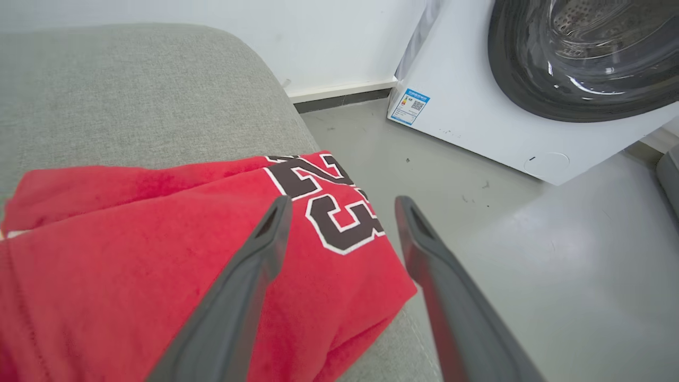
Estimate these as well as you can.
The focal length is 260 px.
**Question:** Is the washing machine at (478, 117) farther from the camera than the garment at (133, 254), or is it the other way around?
**Answer:** the washing machine

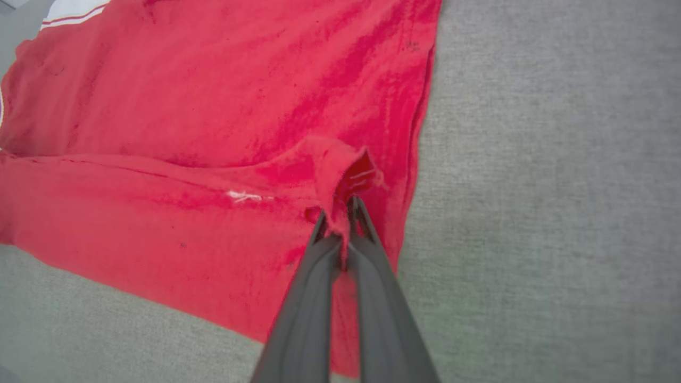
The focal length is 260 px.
**Question:** Is point (206, 243) farther from the camera than point (471, 186), or is it the other way around?
**Answer:** point (206, 243)

